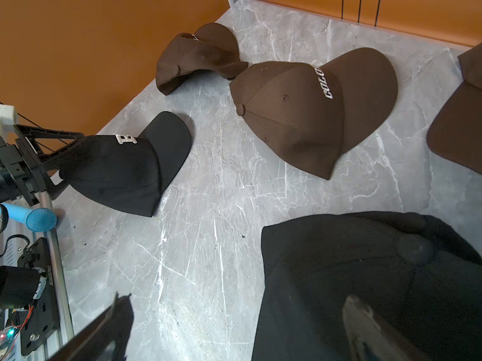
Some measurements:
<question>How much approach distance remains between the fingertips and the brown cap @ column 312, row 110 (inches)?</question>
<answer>8.7 inches</answer>
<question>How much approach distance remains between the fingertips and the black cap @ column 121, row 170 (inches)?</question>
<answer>11.5 inches</answer>
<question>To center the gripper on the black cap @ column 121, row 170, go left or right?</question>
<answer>left</answer>
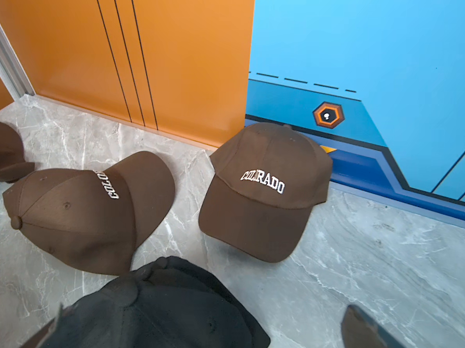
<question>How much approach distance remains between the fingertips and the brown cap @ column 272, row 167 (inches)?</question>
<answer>11.3 inches</answer>
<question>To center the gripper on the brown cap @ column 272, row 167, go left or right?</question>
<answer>right</answer>
